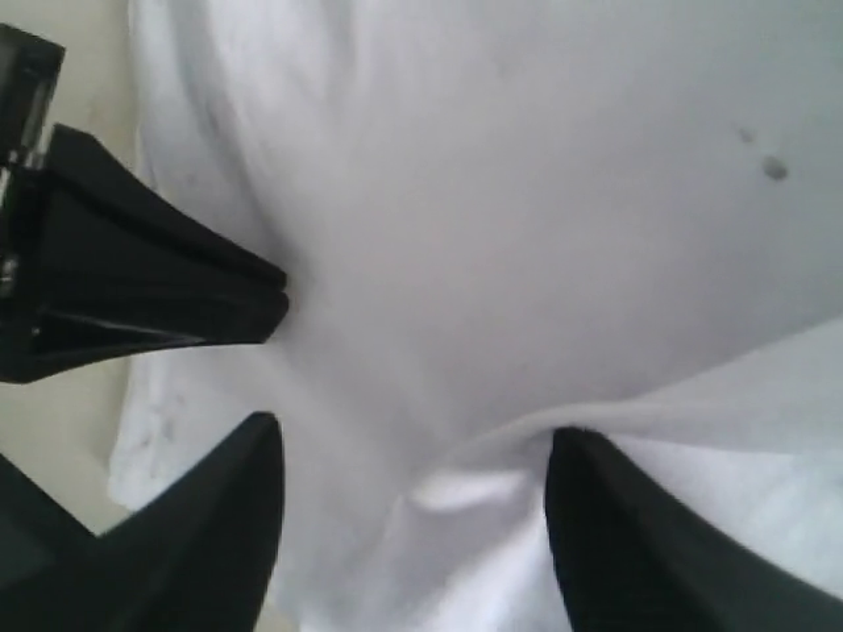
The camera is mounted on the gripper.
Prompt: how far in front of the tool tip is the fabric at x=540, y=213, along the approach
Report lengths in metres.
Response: approximately 0.052 m

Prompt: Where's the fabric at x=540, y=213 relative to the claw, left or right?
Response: right

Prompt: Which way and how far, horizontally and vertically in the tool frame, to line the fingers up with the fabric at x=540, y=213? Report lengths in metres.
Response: right 0.030 m and up 0.034 m

